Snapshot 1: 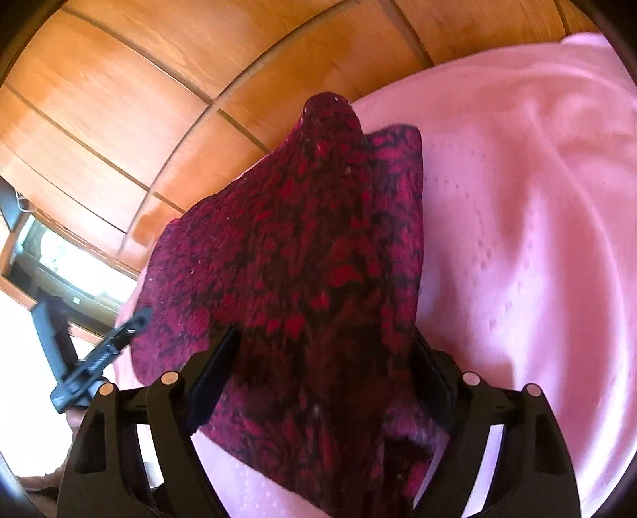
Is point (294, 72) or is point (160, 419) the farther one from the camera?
Point (294, 72).
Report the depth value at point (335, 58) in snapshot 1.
About 0.319 m.
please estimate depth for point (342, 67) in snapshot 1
About 0.334 m.
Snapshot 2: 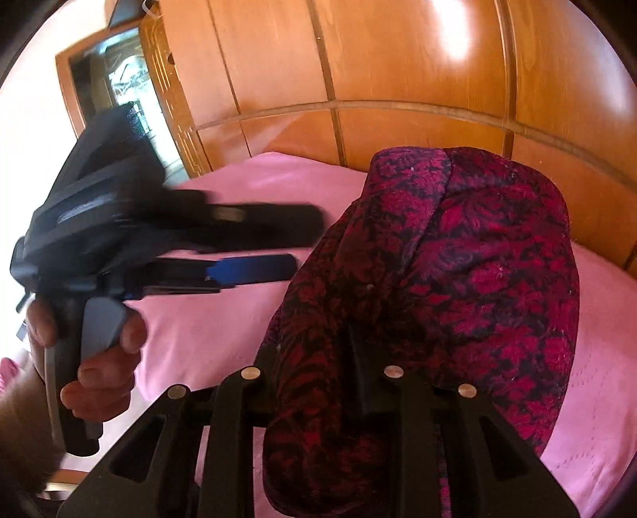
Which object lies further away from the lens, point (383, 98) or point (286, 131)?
Point (286, 131).
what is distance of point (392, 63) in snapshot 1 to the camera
About 0.313 m.
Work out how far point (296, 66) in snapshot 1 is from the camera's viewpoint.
About 0.337 m.
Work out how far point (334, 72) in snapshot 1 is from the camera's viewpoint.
About 0.345 m.
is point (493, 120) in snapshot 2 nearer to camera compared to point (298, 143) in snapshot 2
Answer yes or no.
Yes.
